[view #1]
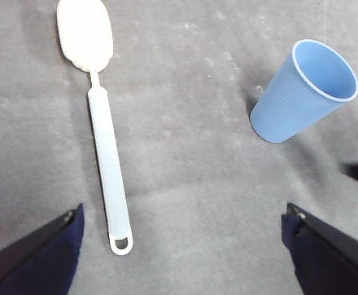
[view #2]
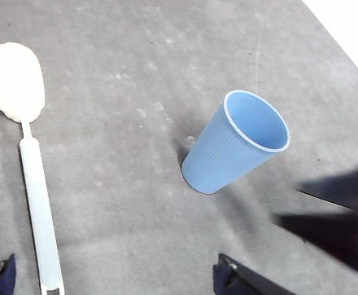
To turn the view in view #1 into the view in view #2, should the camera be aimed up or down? up
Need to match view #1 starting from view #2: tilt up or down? down
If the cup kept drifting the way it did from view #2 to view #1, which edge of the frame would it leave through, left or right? right
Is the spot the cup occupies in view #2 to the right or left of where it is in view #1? left
